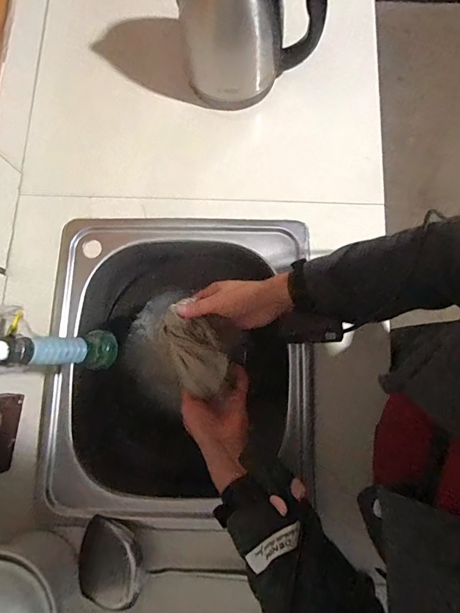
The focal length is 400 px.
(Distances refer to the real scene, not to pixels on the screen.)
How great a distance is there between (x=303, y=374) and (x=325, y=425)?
3.22 inches

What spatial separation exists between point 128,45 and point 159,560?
87.4cm

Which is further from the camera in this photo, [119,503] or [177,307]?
[119,503]

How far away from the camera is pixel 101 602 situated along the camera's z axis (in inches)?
22.98

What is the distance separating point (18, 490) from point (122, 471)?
14.8cm

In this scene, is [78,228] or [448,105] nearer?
[78,228]

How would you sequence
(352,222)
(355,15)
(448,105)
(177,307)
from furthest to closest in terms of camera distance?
(448,105) > (355,15) > (352,222) > (177,307)

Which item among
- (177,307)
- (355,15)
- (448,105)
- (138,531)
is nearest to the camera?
(177,307)

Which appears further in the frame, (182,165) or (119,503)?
(182,165)

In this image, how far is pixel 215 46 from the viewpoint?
583 mm

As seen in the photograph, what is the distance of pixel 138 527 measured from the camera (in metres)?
0.593

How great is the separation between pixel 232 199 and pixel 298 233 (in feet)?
0.406

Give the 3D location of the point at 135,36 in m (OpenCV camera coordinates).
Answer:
(-0.182, -0.519, 0.733)

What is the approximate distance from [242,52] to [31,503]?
747 millimetres

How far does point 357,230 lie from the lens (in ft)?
2.149

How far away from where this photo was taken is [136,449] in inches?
26.18

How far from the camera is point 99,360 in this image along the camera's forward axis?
0.477m

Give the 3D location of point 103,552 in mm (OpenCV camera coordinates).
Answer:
(-176, 341, 579)

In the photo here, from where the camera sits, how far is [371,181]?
67.1cm

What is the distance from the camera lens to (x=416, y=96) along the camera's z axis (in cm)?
190.1

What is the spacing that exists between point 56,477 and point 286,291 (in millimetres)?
445

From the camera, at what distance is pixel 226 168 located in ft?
2.204

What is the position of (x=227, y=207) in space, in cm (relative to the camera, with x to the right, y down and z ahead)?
(-0.4, -16.8, 66.0)
